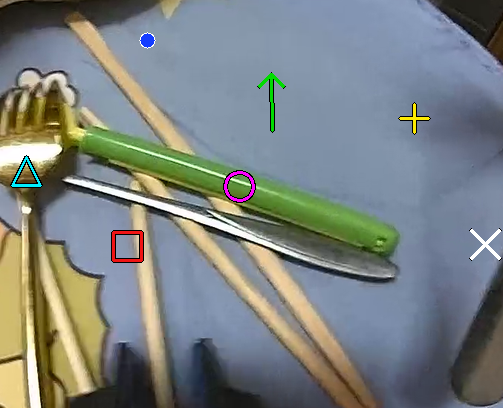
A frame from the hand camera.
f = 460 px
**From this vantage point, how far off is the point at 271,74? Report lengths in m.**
Approx. 0.178 meters.

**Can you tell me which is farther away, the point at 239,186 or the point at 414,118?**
The point at 414,118.

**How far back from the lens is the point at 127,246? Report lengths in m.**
Approx. 0.137 meters.

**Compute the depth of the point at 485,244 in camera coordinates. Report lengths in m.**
Approx. 0.158 meters.

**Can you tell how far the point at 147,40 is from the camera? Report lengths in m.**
Approx. 0.179 meters.

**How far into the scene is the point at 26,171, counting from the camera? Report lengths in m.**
Approx. 0.131 meters.

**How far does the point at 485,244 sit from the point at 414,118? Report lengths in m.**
Approx. 0.058 meters.

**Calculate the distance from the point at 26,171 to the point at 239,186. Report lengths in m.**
Approx. 0.067 meters.

